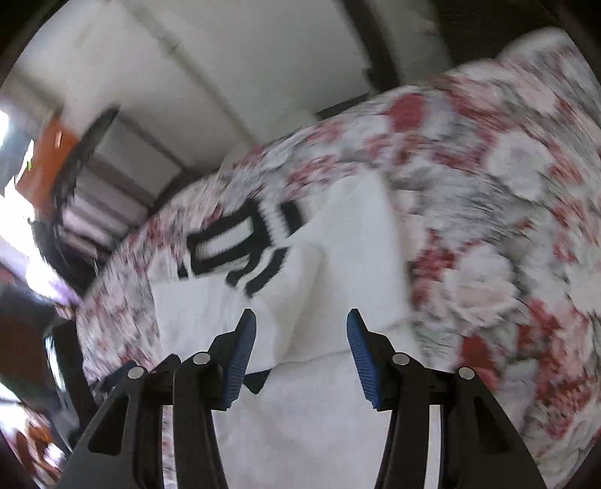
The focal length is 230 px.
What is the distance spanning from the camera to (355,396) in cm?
16.8

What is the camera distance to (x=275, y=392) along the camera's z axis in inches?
8.20

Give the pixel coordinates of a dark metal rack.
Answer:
(79, 158)

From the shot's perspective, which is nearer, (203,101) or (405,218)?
(405,218)

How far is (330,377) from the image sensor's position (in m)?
0.188

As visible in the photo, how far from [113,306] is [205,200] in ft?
1.194

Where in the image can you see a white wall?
[225,75]

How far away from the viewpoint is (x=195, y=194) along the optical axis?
404 millimetres

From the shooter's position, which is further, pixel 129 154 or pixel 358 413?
pixel 129 154

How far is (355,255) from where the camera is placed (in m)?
0.217

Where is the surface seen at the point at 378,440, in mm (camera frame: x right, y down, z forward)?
(64, 154, 137)

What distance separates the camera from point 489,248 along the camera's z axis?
6.03 inches

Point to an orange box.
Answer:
[49, 158]

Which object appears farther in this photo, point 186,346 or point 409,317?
point 186,346

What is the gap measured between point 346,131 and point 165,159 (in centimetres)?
75.4

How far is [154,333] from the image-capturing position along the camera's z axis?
13.15 inches

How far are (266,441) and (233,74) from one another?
2.695 feet

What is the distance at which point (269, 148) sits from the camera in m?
0.359

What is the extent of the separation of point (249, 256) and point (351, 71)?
656 mm

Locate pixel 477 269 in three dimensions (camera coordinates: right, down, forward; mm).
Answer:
(152, 12, 156)
